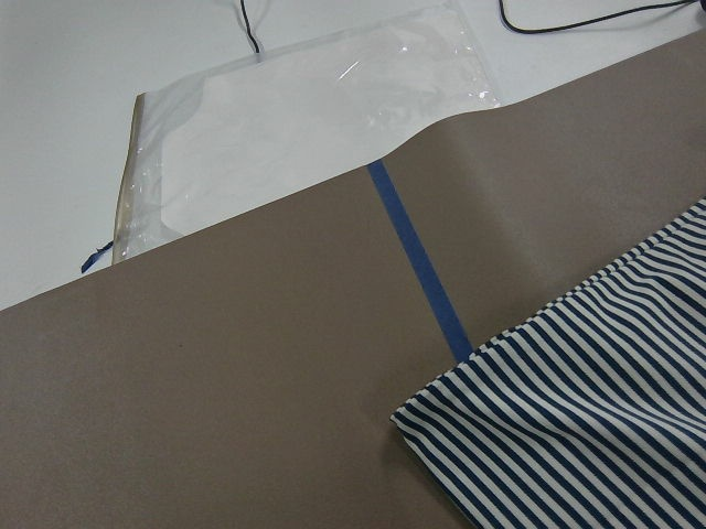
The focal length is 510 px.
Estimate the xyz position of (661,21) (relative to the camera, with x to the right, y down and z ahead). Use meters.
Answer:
(0.286, -0.229, 0.474)

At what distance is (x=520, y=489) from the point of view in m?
0.21

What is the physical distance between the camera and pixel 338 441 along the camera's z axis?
0.805 ft

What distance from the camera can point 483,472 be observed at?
22.0 centimetres

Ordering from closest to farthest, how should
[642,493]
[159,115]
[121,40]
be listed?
[642,493]
[159,115]
[121,40]

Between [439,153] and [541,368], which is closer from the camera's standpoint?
[541,368]

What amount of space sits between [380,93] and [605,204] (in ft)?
0.94

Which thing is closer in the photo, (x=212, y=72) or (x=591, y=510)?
(x=591, y=510)

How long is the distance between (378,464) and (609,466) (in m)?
0.10

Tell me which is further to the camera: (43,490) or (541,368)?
(43,490)

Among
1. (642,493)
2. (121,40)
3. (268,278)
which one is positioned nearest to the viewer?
(642,493)

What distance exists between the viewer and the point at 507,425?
0.731ft

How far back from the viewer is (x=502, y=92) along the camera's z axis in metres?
0.47

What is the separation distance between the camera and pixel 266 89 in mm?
537

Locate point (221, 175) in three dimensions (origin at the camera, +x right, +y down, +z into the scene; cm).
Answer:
(-12.5, -8.7, 48.7)

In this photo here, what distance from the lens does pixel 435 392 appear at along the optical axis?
23.3 cm

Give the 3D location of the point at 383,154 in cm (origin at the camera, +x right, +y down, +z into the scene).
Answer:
(2.7, -10.1, 46.1)

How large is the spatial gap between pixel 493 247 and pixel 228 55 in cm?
44.2

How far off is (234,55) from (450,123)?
0.36 meters

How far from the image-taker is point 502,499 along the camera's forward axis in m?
0.21

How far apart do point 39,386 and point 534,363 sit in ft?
0.90

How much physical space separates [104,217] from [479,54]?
401 mm

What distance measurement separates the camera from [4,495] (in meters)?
0.27
